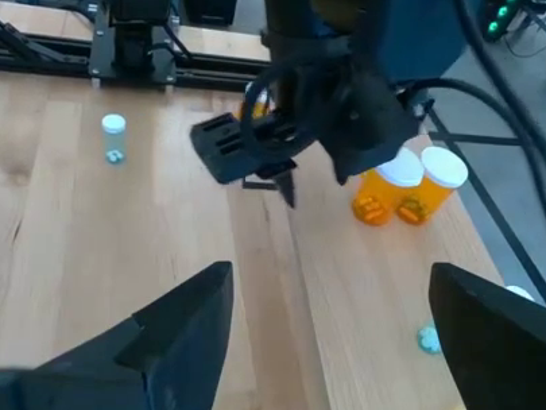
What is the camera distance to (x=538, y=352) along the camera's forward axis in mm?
65

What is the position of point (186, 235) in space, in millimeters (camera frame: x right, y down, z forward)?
(-103, 37, 529)

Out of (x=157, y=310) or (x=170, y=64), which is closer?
(x=157, y=310)

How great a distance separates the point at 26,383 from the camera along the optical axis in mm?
37

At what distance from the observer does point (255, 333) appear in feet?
1.526

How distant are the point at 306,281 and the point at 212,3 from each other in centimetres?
255.3

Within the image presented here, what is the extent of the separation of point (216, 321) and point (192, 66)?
71.6 centimetres

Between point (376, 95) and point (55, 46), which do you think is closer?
point (376, 95)

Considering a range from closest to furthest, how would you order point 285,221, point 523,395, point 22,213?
1. point 523,395
2. point 22,213
3. point 285,221

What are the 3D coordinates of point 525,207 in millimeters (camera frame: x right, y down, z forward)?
(1243, 10, 2089)

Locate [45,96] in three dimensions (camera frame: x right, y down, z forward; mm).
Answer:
(-324, -154, 630)

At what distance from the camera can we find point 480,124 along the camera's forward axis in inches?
99.88

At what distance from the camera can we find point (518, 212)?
2048 mm

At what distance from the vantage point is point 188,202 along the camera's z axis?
0.563 m

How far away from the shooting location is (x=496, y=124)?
2.579 meters

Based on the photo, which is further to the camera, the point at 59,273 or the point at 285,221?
the point at 285,221

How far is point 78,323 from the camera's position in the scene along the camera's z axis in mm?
429

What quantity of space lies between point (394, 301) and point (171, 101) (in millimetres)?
487

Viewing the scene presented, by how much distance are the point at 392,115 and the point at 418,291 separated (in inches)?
6.91

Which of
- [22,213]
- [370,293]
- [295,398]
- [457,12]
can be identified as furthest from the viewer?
[22,213]

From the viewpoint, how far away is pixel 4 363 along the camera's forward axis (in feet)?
1.280

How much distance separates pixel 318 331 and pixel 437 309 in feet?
0.755

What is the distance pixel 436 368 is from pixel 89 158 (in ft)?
1.568
